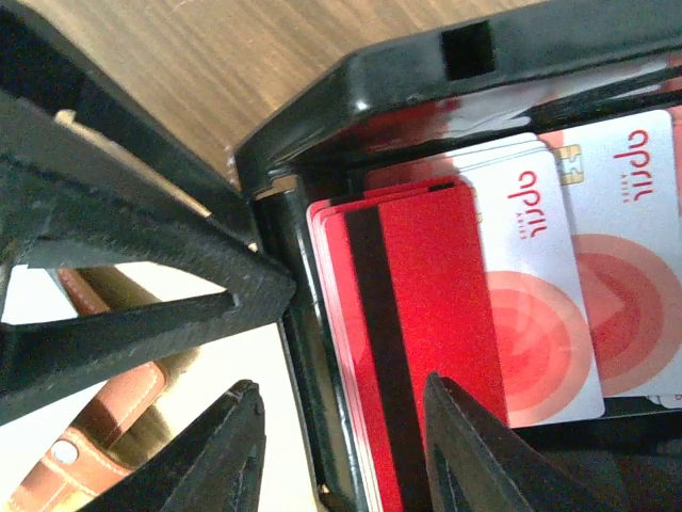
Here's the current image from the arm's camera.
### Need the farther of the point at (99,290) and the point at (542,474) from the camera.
The point at (99,290)

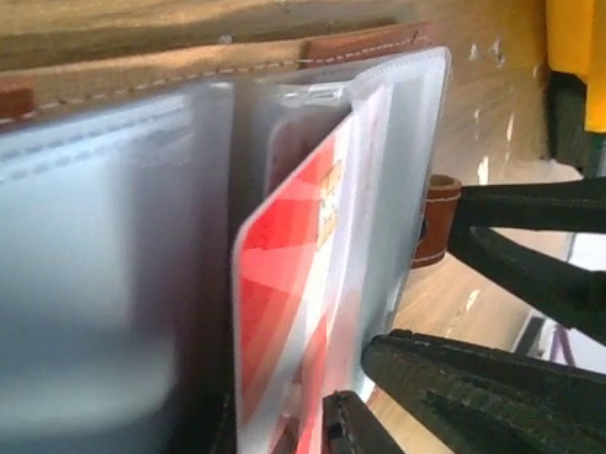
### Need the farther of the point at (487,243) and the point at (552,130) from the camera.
The point at (552,130)

